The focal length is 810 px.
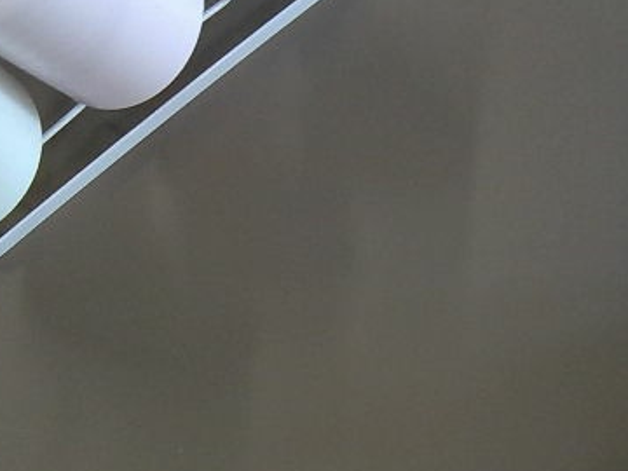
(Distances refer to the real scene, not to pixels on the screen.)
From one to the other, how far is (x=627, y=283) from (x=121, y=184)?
245mm

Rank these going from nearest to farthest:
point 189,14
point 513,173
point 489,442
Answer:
point 189,14
point 489,442
point 513,173

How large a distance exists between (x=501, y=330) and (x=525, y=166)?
3.17 inches

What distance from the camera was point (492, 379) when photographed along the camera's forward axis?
37.2cm

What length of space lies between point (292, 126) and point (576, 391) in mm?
184

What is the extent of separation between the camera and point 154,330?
378 millimetres

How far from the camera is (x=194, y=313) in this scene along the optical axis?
380mm

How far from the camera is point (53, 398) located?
37.3 cm

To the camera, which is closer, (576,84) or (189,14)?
(189,14)

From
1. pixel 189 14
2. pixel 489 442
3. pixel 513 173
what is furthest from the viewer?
pixel 513 173

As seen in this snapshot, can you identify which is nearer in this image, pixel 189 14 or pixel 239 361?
pixel 189 14

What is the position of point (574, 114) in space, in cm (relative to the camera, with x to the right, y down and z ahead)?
(12.7, -5.9, 39.6)

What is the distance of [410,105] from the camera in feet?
1.30

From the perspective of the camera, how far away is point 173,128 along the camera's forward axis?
1.302ft

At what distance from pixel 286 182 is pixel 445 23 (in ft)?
0.37

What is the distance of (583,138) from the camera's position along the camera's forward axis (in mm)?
394

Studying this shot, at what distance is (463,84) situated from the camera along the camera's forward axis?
400 millimetres

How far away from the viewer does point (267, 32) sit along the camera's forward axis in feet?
1.31

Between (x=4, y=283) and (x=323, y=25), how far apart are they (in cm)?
19.7

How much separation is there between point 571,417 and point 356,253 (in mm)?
125

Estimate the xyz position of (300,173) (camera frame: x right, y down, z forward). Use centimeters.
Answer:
(-0.6, -3.0, 39.2)

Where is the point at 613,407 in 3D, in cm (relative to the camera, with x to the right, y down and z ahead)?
(13.9, 8.0, 37.0)
